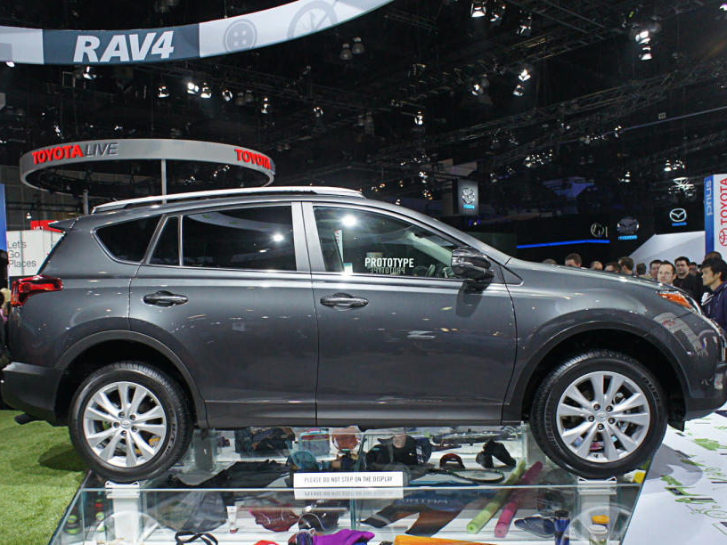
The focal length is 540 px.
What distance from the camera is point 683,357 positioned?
9.54 feet

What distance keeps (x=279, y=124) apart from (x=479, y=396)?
53.9 ft

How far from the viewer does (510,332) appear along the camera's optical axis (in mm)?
2897

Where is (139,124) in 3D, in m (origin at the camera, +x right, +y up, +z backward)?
(-7.08, 4.68, -17.11)

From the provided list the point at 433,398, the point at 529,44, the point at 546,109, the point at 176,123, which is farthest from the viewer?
the point at 176,123

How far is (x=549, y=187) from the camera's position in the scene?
2227 centimetres

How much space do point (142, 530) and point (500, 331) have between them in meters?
2.18

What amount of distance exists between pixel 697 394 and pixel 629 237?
56.4 ft

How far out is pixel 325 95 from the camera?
1475 centimetres

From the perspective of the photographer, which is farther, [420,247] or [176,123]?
[176,123]

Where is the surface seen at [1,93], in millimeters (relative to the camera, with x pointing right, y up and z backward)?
(-9513, 4692, -14211)

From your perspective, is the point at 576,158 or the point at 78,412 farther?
the point at 576,158

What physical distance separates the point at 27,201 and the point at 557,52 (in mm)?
22512

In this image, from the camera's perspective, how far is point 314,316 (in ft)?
9.56

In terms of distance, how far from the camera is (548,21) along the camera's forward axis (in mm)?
10784

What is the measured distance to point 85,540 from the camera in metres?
2.85

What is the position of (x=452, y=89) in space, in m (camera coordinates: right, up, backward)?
(2.22, 4.60, -13.64)

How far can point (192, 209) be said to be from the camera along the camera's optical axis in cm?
317

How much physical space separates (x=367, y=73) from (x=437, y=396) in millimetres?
12612

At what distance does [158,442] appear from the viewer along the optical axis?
2996 millimetres

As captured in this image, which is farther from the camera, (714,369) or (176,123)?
(176,123)

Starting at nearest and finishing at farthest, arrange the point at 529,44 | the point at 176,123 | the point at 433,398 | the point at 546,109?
1. the point at 433,398
2. the point at 529,44
3. the point at 546,109
4. the point at 176,123

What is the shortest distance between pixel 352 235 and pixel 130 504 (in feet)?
6.16
